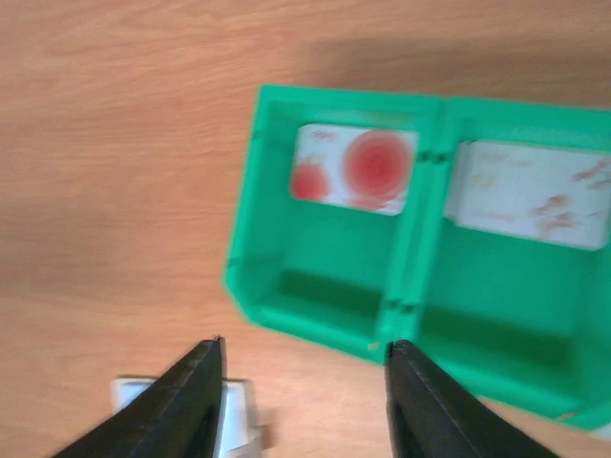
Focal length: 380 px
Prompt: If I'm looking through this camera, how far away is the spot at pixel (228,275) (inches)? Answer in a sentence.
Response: The scene depth at the spot at pixel (228,275) is 10.3 in.

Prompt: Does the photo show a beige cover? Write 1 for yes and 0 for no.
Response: 0

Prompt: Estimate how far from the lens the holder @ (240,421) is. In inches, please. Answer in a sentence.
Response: The holder @ (240,421) appears at a camera distance of 13.4 in.

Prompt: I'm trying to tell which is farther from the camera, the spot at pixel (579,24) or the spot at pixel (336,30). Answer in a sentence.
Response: Looking at the spot at pixel (579,24) and the spot at pixel (336,30), the one further back is the spot at pixel (336,30).

